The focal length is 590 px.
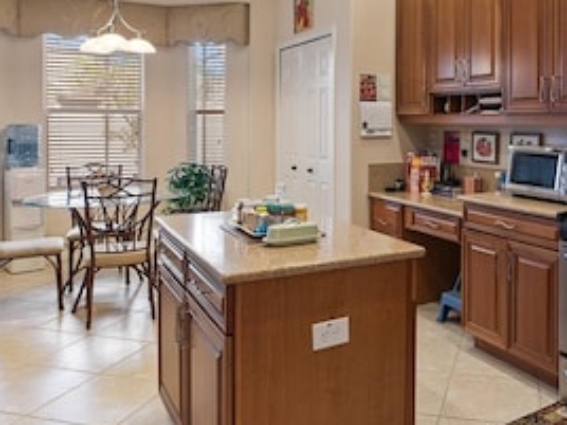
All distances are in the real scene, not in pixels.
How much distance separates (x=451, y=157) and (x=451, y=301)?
1.07 meters

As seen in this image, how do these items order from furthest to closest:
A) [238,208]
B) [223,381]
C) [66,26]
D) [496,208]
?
[66,26], [496,208], [238,208], [223,381]

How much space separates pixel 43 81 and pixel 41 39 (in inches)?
15.4

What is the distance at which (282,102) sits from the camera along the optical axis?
5.61 m

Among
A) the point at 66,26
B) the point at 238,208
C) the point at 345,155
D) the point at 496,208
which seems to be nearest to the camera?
the point at 238,208

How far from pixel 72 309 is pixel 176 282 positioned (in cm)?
245

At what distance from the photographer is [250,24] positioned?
18.6 ft

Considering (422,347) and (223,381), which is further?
(422,347)

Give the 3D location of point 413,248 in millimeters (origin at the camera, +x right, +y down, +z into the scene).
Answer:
(466, 123, 2076)

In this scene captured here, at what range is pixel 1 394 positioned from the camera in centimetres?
342

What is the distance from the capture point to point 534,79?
316cm

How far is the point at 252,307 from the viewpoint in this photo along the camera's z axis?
1902mm

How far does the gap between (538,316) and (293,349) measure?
1.58 metres

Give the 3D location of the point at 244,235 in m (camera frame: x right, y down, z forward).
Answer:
(-0.13, 0.08, 2.34)

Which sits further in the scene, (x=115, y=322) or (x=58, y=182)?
(x=58, y=182)

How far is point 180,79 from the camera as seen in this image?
621cm

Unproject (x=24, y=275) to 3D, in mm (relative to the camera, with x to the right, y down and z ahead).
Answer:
(-2134, 486, 5766)

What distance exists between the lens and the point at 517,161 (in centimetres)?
333

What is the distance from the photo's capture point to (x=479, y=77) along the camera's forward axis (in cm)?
359

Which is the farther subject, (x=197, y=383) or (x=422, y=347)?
(x=422, y=347)

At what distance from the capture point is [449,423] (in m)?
2.74

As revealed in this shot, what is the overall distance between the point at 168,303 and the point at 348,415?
95cm

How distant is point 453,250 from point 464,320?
933mm
